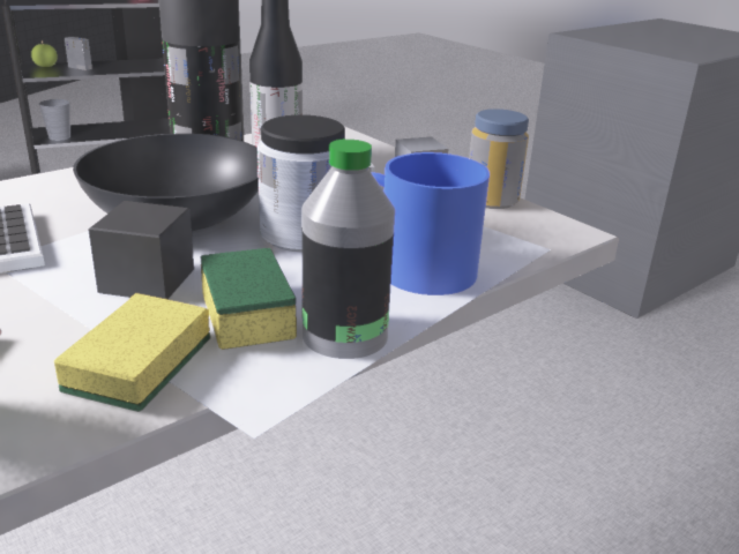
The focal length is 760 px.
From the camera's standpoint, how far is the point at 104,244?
2.054ft

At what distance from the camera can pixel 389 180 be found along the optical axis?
0.65m

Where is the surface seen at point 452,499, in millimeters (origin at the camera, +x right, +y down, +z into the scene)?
(184, 495, 1684)

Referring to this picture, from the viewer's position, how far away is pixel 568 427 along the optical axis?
6.307 feet

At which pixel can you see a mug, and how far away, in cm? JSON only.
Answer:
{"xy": [435, 221], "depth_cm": 63.9}

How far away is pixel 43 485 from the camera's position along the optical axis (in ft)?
1.50

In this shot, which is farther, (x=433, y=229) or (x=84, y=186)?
(x=84, y=186)

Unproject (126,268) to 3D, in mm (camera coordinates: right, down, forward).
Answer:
(-203, -7, 633)

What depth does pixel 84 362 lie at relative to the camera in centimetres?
51.3

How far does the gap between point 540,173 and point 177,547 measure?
1.67 m

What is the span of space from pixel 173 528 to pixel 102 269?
1095 mm

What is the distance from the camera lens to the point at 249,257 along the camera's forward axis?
2.101 feet

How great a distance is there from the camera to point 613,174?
233.7 cm

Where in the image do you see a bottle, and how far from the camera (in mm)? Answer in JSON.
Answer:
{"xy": [346, 256], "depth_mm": 538}

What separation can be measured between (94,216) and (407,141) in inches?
14.45

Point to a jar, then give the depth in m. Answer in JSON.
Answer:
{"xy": [291, 172], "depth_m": 0.695}

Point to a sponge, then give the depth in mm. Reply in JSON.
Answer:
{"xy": [247, 298], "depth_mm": 580}

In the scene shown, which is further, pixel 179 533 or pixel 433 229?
pixel 179 533

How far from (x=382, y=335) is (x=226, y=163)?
1.181 feet

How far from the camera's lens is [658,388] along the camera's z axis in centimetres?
208.9

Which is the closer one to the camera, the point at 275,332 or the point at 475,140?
the point at 275,332
